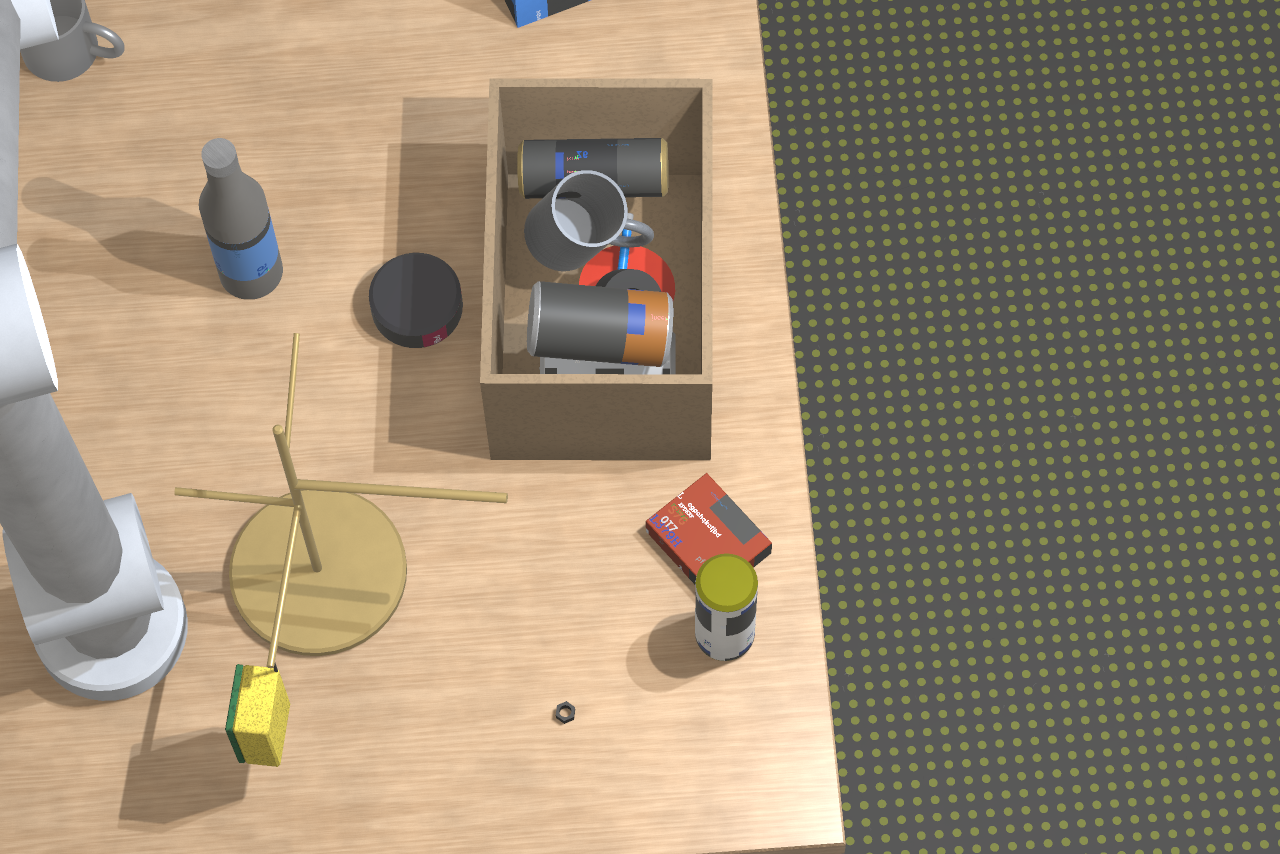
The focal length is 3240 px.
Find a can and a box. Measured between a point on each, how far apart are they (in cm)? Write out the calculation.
Can: pixel (599, 324), depth ≈ 281.7 cm
Box: pixel (706, 528), depth ≈ 289.1 cm
Offset in the image plane ≈ 20.3 cm
Depth offset = 289.1 − 281.7 = 7.4 cm
Total distance = √(offset in the image plane² + depth offset²) = √(20.3² + 7.4²) = 21.6 cm
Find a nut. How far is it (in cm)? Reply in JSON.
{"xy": [567, 706], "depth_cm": 284.8}
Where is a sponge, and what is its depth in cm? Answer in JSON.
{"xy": [257, 715], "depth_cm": 270.3}
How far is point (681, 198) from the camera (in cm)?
304.9
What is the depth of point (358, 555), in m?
2.898
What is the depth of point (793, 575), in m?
2.901
